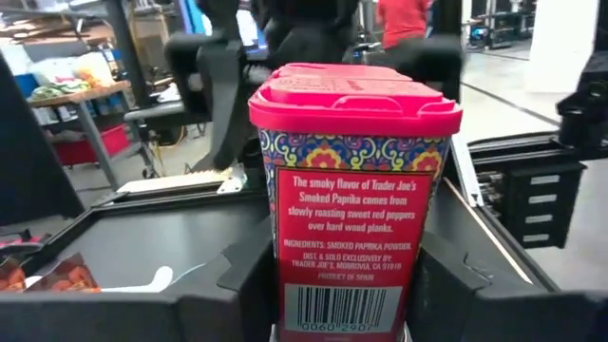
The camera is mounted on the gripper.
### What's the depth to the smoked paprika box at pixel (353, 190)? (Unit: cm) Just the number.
6.9

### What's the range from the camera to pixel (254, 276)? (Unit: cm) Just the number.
6.7

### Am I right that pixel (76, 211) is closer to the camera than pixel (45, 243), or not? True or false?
False.

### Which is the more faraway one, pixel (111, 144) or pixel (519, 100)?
pixel (519, 100)

